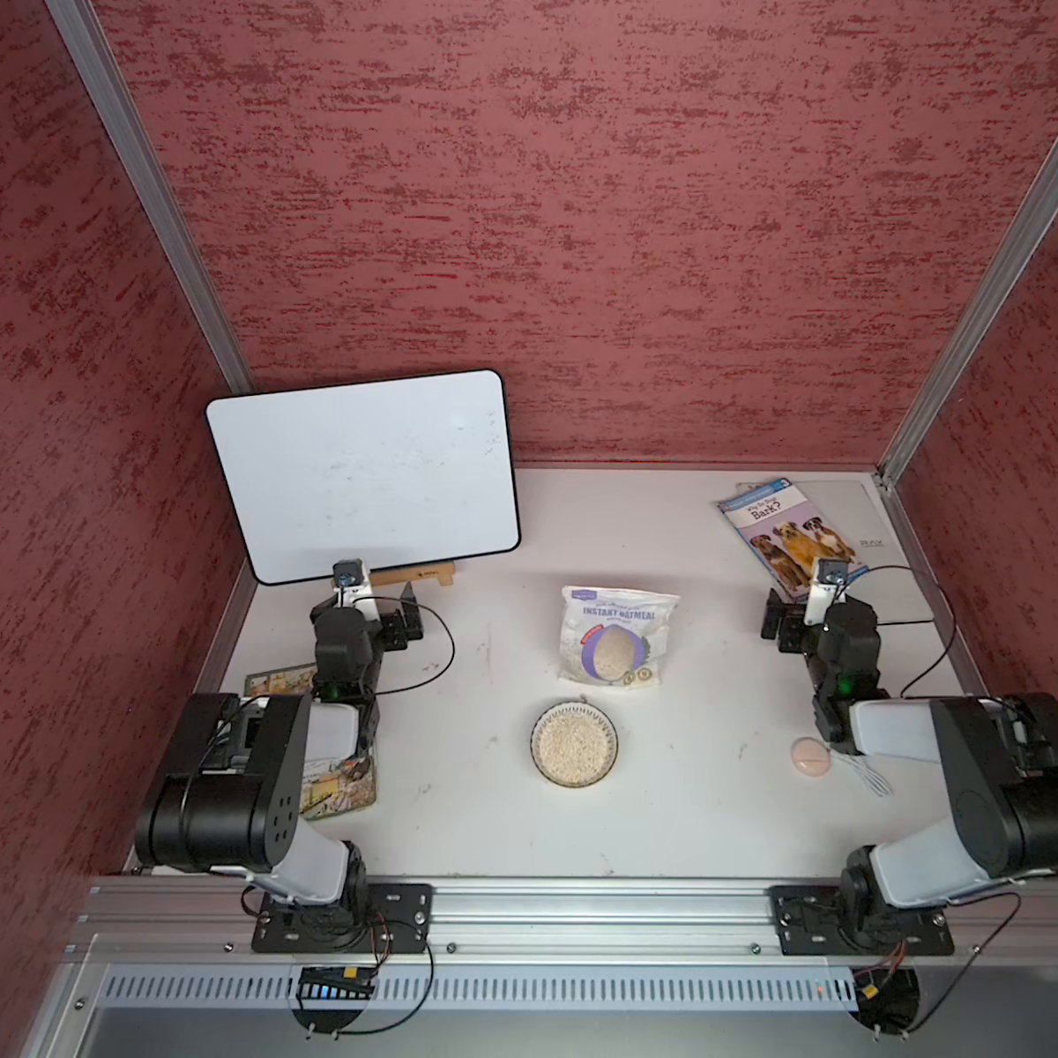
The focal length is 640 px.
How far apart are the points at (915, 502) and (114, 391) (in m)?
1.311
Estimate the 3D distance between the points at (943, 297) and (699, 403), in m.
0.405
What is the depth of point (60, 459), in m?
0.717
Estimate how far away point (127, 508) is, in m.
0.828
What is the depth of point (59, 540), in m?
0.718
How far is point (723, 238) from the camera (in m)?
0.919
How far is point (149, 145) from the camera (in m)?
0.827
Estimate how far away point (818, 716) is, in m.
0.742
